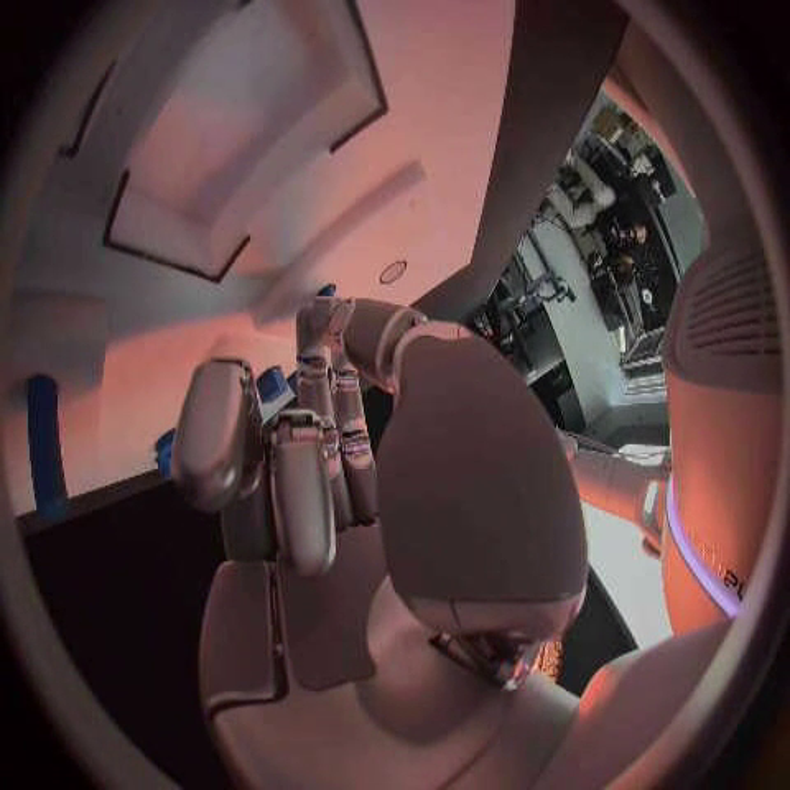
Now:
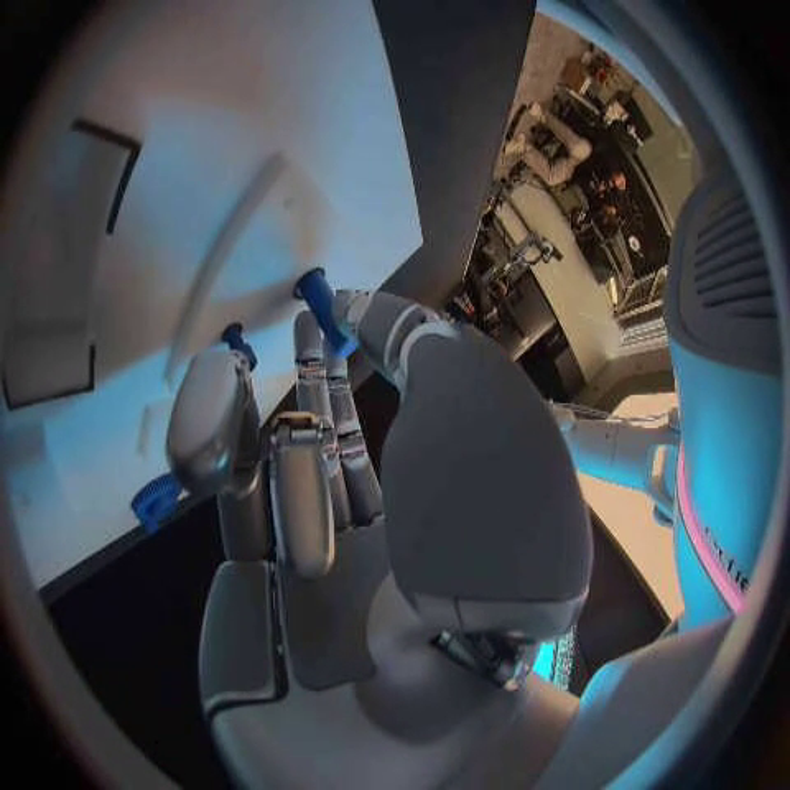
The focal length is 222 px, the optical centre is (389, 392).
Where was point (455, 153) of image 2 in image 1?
[513, 195]
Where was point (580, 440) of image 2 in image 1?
[579, 467]
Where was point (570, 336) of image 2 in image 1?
[574, 377]
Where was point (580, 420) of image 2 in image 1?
[580, 449]
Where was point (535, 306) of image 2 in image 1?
[545, 342]
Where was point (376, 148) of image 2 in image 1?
[469, 180]
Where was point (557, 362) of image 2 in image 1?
[559, 402]
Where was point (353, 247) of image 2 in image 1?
[426, 251]
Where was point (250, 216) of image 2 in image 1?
[383, 198]
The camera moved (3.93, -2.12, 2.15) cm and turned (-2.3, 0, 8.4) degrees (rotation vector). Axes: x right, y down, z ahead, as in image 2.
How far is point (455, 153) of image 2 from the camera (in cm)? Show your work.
In image 1: (513, 195)
Lens distortion: too large to triangulate
Depth by eye ≈ 11.8 cm
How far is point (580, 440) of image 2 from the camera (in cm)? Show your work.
In image 1: (579, 467)
Lens distortion: too large to triangulate
Depth by eye ≈ 32.3 cm
